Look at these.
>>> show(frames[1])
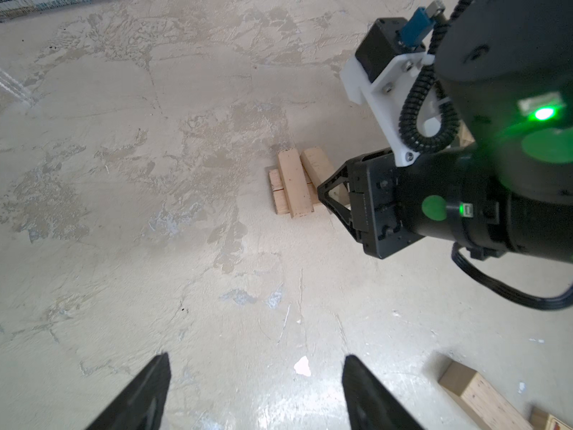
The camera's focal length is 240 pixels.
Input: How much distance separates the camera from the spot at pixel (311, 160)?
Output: Approximately 29.0 centimeters
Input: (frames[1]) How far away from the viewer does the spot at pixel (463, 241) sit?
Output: Approximately 15.1 centimeters
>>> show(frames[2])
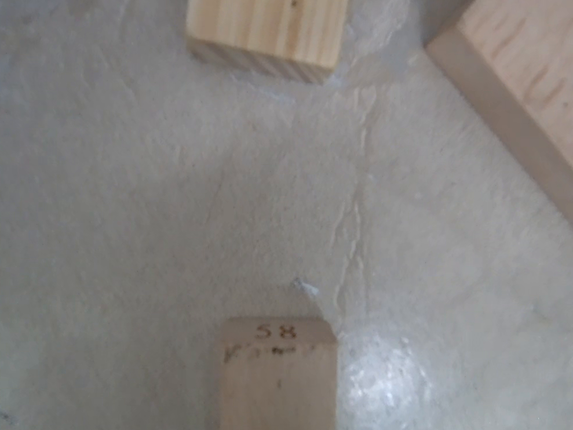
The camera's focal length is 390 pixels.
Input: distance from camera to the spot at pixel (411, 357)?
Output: Approximately 9.8 centimeters
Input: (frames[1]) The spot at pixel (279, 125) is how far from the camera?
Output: Approximately 32.0 centimeters
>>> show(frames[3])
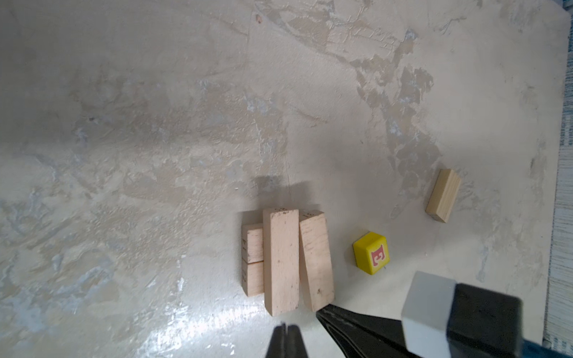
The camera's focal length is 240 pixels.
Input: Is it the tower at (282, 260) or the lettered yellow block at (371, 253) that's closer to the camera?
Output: The tower
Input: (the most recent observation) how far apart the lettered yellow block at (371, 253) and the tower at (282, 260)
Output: Approximately 10.6 centimeters
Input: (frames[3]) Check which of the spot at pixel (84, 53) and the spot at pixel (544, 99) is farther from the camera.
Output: The spot at pixel (544, 99)
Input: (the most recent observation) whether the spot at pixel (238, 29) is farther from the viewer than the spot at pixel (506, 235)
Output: Nope
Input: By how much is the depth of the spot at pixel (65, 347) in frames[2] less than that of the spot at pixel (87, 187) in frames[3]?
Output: 6.0 centimeters
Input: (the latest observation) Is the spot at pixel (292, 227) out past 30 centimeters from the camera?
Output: Nope
